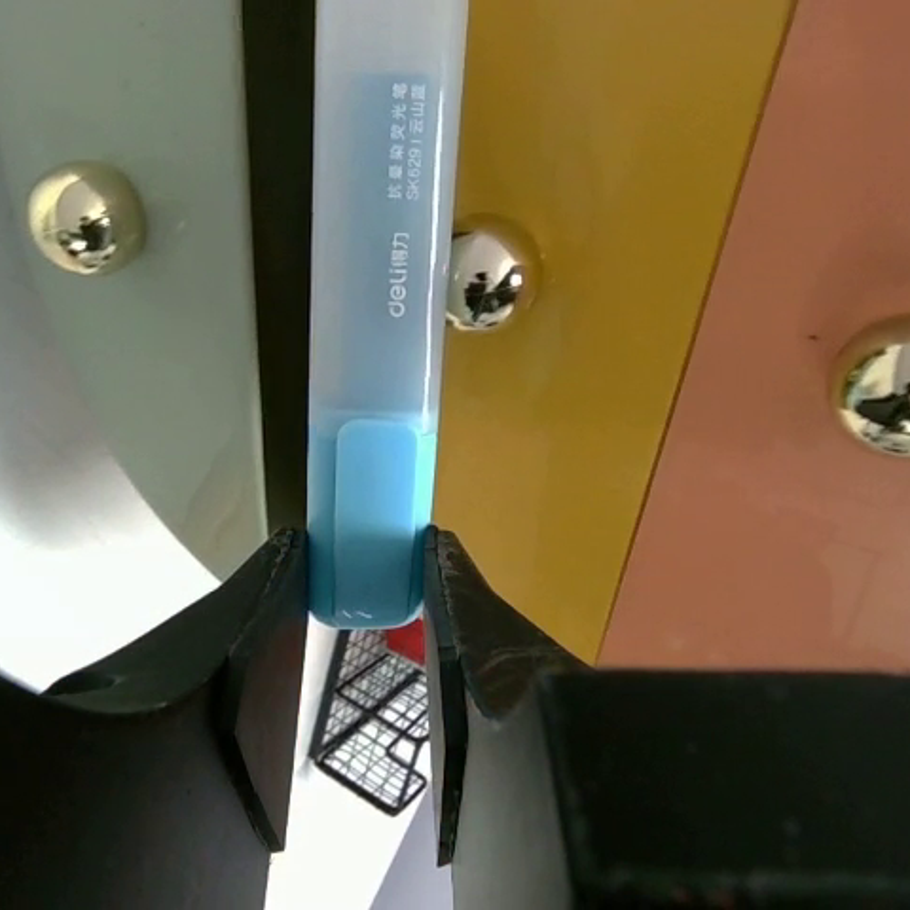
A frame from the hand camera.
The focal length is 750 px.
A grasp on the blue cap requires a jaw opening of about 2.1 cm.
